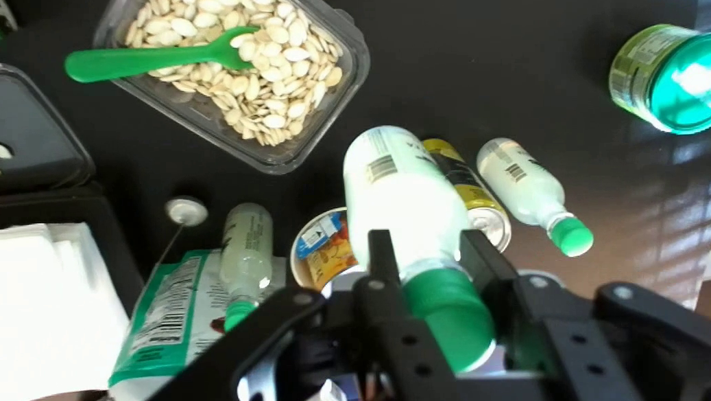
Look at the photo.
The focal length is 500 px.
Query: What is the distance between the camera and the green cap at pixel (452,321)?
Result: 13.4 cm from the camera.
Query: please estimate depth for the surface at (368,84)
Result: The surface at (368,84) sits about 47.4 cm away.
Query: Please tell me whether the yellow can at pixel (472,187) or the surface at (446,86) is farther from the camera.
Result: My answer is the surface at (446,86).
